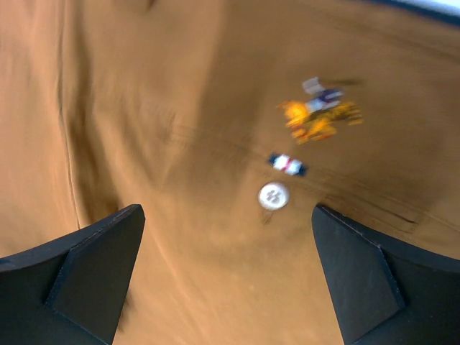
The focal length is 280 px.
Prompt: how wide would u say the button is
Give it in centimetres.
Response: To fit around the button, the fingers should spread 1.6 cm.

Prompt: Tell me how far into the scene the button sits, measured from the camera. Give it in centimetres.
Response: The estimated depth of the button from the camera is 16.0 cm.

